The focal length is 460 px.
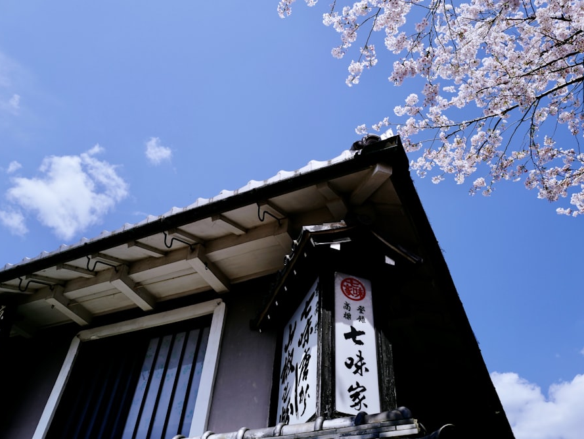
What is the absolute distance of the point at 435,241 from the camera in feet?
21.0

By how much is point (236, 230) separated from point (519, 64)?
5.59m

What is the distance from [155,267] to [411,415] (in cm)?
489

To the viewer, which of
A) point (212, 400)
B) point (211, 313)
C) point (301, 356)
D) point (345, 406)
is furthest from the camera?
point (211, 313)

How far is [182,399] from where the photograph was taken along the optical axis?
256 inches

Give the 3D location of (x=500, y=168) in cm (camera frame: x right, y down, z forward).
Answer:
(410, -100, 918)

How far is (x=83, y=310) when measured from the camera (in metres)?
8.16

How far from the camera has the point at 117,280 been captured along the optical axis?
7280 mm

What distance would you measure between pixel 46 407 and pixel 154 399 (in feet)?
6.86

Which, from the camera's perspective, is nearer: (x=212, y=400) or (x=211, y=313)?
(x=212, y=400)

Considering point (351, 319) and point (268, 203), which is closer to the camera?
point (351, 319)

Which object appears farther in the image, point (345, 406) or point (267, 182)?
point (267, 182)

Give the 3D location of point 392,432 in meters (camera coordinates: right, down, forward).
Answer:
(0.71, 1.52, 3.29)

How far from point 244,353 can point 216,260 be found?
58.3 inches

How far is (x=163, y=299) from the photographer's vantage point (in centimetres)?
780

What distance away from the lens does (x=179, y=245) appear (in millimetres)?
7015

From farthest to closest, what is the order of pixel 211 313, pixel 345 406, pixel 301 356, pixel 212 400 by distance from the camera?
pixel 211 313 > pixel 212 400 > pixel 301 356 > pixel 345 406

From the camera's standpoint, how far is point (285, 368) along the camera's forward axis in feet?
18.3

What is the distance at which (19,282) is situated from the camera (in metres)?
7.73

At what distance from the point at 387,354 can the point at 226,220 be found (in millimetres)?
2828

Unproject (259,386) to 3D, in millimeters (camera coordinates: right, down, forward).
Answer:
(-425, 2152, 5916)

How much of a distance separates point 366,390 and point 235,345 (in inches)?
98.7

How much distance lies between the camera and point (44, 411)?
7.33 metres
